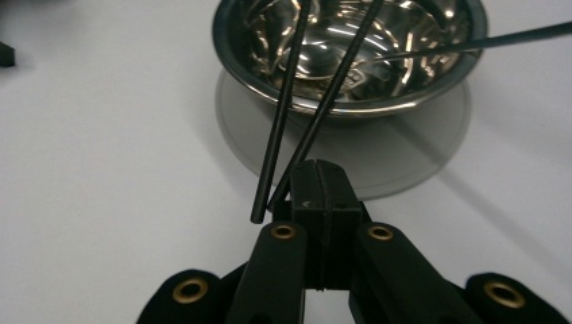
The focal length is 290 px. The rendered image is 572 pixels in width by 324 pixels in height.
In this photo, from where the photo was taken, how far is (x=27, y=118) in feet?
0.657

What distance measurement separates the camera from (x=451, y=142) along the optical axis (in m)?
0.164

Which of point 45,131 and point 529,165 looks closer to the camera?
point 529,165

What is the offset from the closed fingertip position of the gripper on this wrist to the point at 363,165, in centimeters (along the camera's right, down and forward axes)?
(3.4, -0.5, 4.7)

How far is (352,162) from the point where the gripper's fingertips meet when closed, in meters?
0.056

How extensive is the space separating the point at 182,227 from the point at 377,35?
0.168 meters

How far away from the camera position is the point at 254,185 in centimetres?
16.3

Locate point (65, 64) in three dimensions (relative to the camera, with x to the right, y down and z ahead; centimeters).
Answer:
(-17.1, -7.6, 22.6)

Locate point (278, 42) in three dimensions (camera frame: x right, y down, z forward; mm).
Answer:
(-5, -77, 190)

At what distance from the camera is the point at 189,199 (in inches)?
6.37

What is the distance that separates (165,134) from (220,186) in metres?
0.055

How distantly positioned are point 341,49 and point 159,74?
5.13 inches

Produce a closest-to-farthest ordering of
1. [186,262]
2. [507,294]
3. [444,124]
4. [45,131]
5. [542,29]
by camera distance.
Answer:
1. [507,294]
2. [542,29]
3. [186,262]
4. [444,124]
5. [45,131]

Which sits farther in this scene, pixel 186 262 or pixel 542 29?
pixel 186 262

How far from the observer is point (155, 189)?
0.166 m

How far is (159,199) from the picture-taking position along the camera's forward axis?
16.3cm

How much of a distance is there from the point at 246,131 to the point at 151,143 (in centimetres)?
6.0

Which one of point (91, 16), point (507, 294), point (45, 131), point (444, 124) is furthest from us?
point (91, 16)

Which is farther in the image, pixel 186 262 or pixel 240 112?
pixel 240 112

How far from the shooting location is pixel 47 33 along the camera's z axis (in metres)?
0.248

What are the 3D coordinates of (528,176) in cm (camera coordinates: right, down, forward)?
(12.9, 0.8, 15.5)

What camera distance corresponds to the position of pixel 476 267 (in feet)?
0.441

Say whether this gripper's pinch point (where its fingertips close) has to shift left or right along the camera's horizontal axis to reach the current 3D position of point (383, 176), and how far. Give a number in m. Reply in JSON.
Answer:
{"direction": "right", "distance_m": 0.043}

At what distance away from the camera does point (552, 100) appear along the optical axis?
0.178 metres

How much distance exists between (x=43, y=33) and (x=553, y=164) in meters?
0.379

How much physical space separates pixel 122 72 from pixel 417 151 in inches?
8.30

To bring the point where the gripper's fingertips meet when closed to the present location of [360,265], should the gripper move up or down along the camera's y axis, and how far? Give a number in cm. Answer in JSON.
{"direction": "down", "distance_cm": 1.7}
